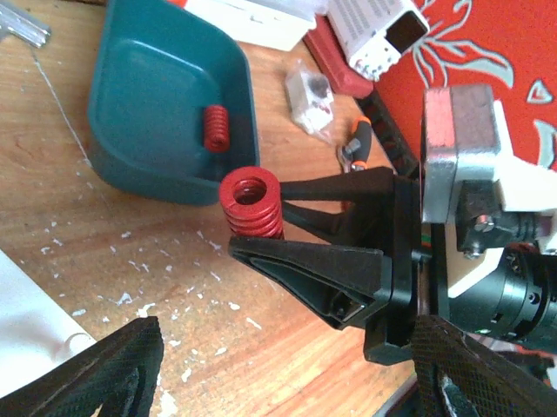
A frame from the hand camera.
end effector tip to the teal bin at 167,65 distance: 0.431 m
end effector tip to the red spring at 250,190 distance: 0.091 m
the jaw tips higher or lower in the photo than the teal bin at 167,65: lower
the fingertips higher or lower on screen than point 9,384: higher
